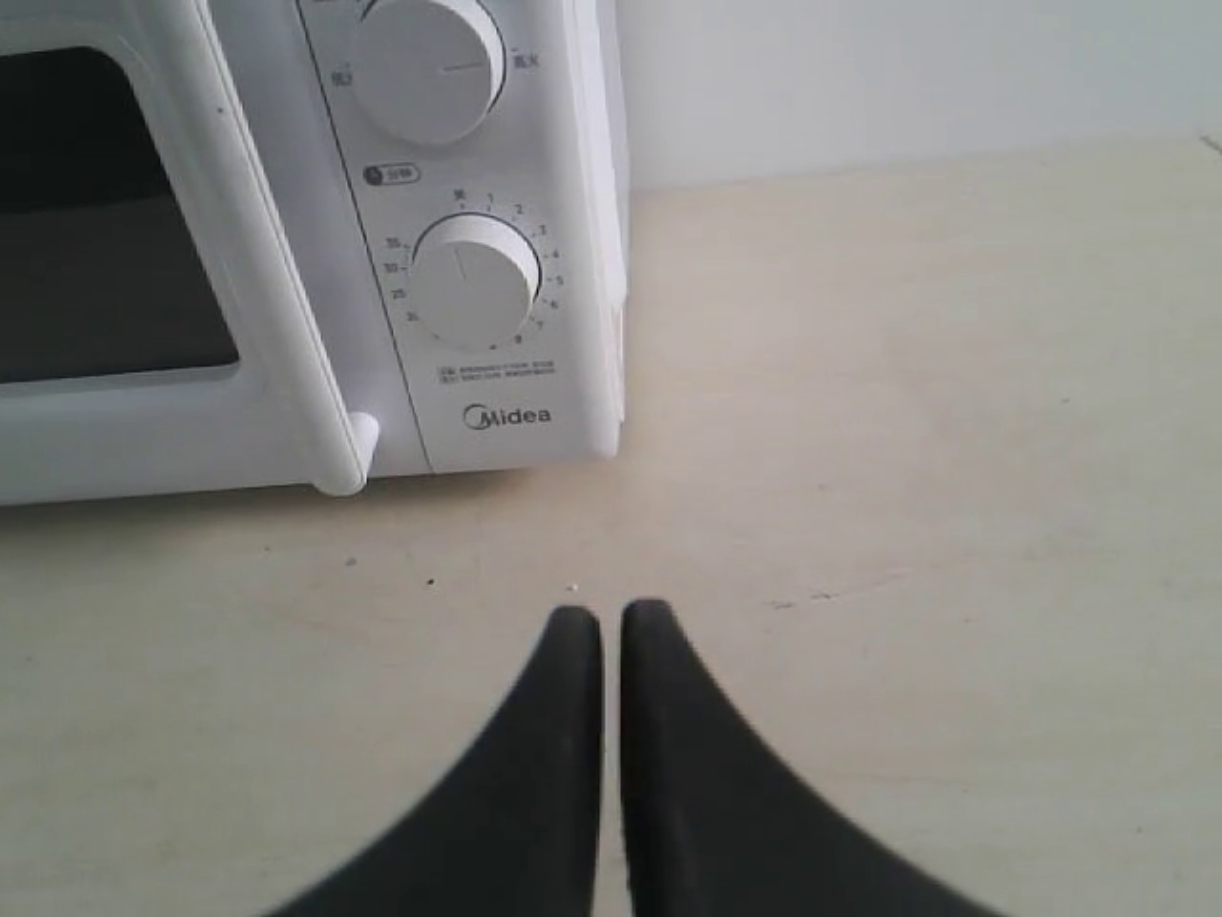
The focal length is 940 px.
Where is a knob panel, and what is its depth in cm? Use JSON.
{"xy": [470, 279], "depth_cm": 32.8}
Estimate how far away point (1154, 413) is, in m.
0.412
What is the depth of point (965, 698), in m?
0.308
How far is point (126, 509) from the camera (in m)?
0.439
